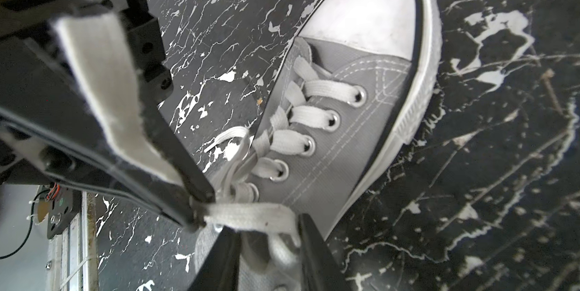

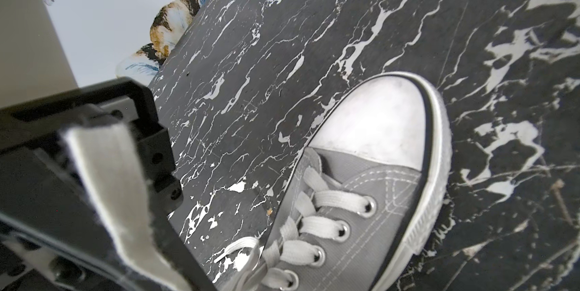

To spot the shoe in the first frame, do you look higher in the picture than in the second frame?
yes
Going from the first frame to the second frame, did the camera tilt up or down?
up
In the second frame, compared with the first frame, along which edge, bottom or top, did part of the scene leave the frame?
bottom
